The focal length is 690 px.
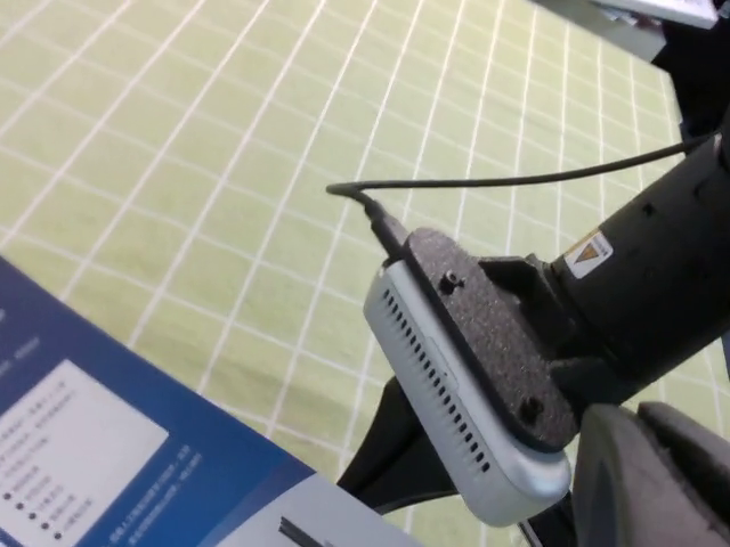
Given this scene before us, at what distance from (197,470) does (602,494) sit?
0.829 ft

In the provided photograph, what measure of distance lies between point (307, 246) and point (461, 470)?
10.35 inches

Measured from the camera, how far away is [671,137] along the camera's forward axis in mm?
697

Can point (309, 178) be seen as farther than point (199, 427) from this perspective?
Yes

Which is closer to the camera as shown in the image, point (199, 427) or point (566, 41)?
point (199, 427)

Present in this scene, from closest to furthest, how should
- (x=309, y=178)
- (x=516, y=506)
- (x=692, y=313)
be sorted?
(x=516, y=506) → (x=692, y=313) → (x=309, y=178)

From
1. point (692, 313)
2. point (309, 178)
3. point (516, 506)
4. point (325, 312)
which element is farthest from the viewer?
point (309, 178)

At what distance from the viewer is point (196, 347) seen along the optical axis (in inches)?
14.15

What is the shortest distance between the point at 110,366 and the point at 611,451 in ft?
0.940

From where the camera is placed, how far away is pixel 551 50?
0.719m

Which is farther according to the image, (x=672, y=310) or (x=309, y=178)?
(x=309, y=178)

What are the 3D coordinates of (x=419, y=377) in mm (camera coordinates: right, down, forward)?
(17, 28, 199)

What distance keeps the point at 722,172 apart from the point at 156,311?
0.884 ft

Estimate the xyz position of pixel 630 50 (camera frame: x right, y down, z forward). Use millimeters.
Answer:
(305, -264, 788)

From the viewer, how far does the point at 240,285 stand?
39.3 cm

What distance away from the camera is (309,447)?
1.142 ft

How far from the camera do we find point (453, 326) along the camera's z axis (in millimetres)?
196

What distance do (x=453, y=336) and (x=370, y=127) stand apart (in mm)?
357

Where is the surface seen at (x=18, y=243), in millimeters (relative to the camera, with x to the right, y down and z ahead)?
(-177, -20, 359)

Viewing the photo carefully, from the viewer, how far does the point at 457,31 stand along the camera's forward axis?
67.0cm

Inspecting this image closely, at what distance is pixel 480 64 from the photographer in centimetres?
64.7

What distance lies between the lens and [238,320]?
378 millimetres

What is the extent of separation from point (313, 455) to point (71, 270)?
158 mm
